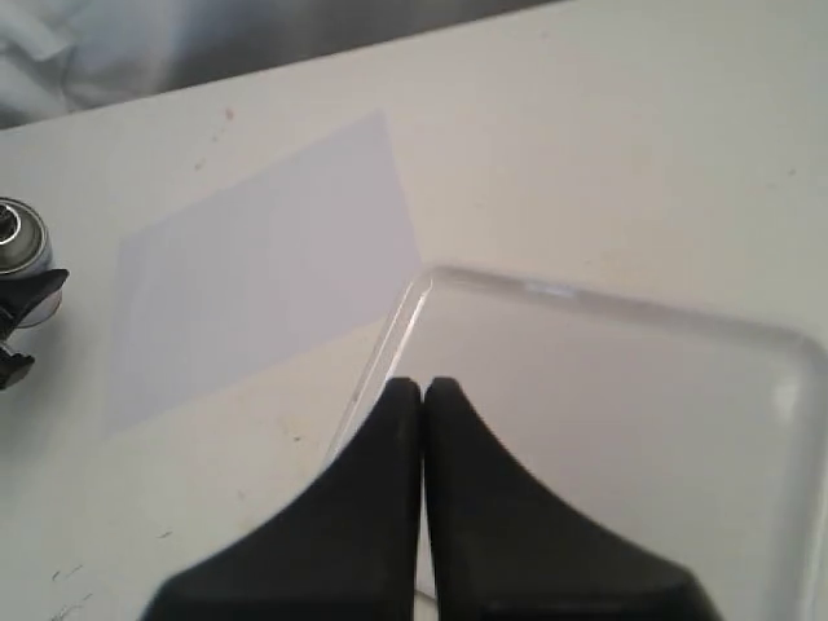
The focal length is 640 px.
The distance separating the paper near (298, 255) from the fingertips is 398 millimeters.
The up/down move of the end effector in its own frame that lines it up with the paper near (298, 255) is 81 millimeters down.
